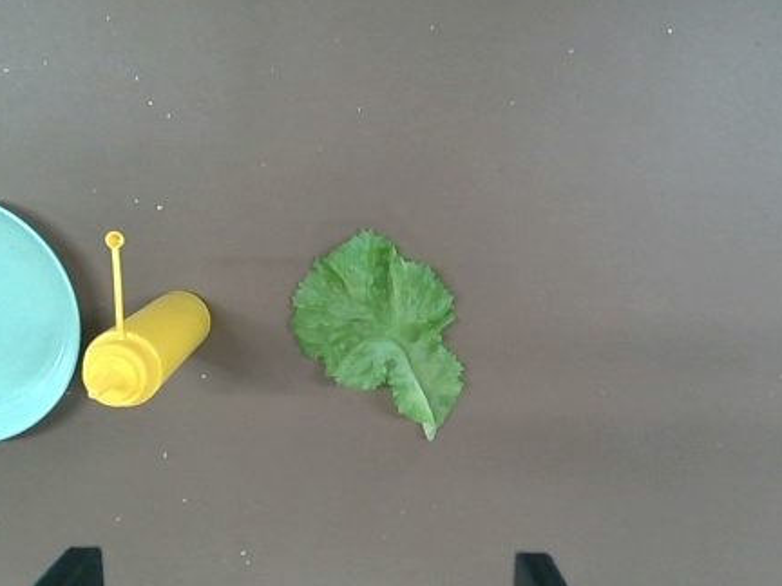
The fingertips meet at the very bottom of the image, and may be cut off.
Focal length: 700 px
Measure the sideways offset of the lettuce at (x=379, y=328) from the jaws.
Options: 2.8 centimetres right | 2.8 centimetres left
2.8 centimetres right
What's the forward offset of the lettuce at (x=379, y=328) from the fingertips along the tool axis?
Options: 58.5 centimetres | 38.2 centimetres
38.2 centimetres
